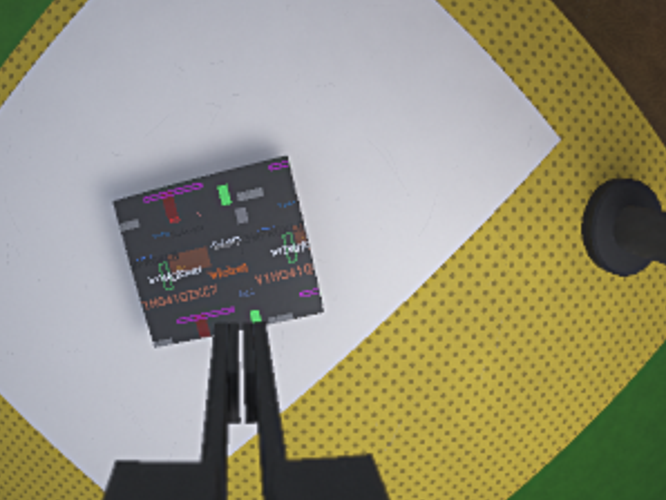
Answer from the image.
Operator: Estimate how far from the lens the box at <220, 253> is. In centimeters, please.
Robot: 39.1 centimeters
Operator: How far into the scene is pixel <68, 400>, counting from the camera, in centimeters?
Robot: 44.1 centimeters
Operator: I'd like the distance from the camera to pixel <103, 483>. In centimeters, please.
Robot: 45.9 centimeters
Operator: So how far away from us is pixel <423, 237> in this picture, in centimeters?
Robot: 43.9 centimeters
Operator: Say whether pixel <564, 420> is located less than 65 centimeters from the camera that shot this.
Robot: yes
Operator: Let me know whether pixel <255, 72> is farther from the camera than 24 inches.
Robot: no
